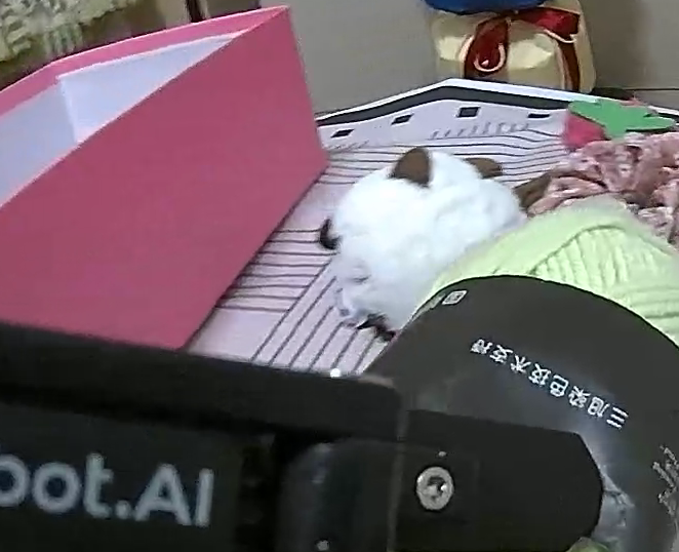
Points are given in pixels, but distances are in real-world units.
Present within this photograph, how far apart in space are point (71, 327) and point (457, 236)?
15.2 centimetres

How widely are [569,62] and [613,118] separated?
1.666 ft

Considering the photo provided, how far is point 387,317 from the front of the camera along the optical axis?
30.9 centimetres

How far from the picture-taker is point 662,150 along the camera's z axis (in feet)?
1.101

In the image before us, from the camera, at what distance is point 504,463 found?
0.086 metres

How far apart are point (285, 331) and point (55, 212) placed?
12.3 centimetres

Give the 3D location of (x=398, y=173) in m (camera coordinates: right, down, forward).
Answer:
(0.023, -0.041, 0.304)

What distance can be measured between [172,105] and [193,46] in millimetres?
165

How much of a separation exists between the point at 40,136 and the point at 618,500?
20.36 inches

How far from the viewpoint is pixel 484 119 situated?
21.64 inches

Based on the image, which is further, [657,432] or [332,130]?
[332,130]

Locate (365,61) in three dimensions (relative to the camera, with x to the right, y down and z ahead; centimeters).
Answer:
(3.3, -33.3, 115.0)

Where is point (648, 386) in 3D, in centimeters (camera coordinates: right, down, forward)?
(5.1, 1.8, 11.7)

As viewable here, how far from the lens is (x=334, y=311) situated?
0.356 m

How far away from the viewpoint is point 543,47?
0.850m

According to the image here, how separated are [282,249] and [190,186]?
8.2 cm

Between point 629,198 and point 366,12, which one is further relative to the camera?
point 366,12

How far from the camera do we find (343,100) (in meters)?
1.193

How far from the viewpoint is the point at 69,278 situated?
0.281 meters

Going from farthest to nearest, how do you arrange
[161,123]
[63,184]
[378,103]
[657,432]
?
[378,103]
[161,123]
[63,184]
[657,432]

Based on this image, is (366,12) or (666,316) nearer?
(666,316)

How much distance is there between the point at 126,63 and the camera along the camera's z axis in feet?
1.692

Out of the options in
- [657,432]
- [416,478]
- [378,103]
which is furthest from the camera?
[378,103]
